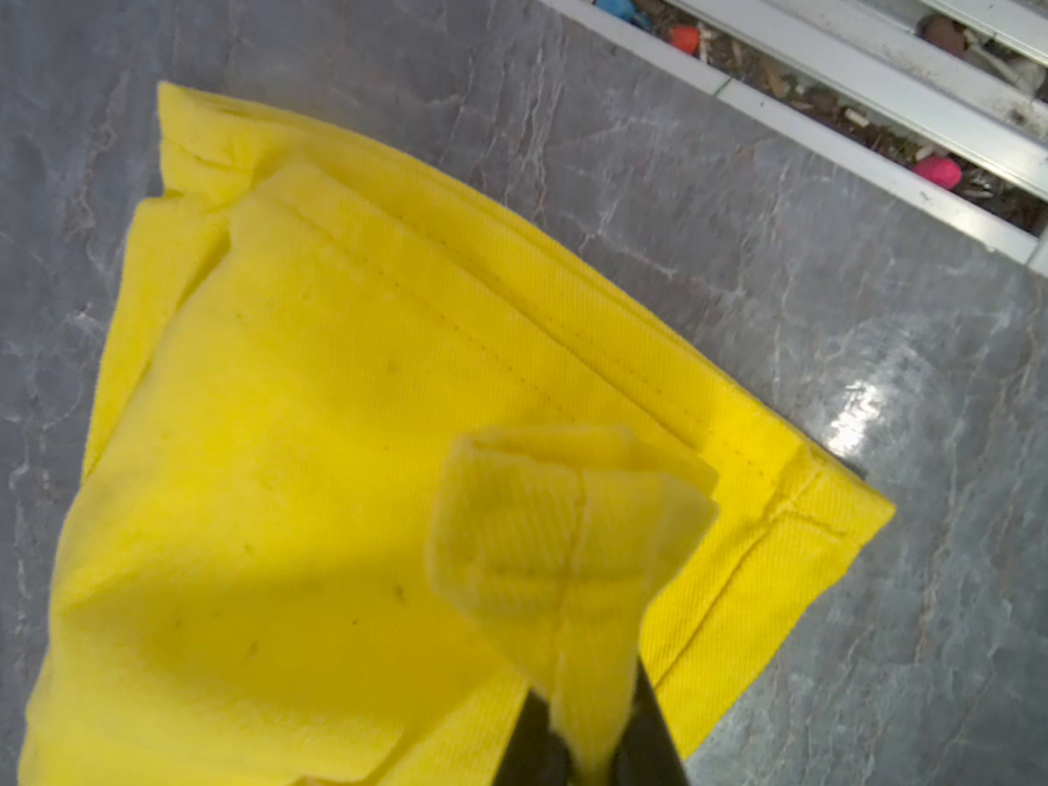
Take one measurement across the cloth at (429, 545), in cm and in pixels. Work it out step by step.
True size ≈ 21.2 cm
Endpoints: (83, 468), (791, 626)
Apparent size = √((791 − 83)² + (626 − 468)²) = 725 px
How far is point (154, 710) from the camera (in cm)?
14.5
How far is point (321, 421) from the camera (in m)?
0.14
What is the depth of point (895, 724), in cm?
14.3
